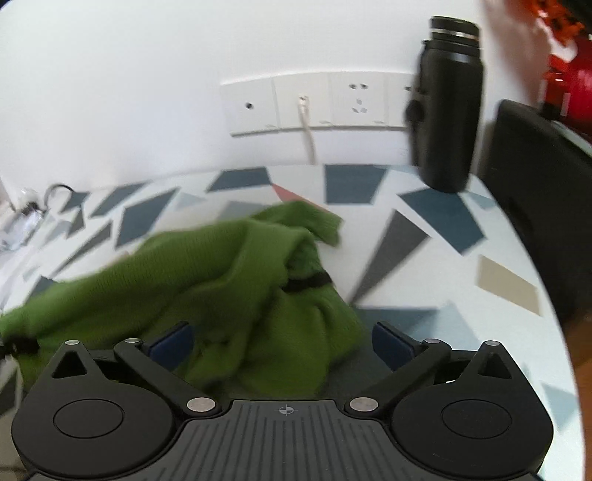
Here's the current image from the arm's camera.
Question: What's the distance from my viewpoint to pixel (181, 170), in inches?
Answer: 16.7 inches

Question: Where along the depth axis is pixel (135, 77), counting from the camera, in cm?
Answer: 30.8 centimeters

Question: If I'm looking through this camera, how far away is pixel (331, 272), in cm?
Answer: 25.6 centimeters

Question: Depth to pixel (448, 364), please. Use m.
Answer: 0.071 meters

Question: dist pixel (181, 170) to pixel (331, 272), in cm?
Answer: 31.5 centimeters

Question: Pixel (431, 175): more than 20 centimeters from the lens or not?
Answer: yes

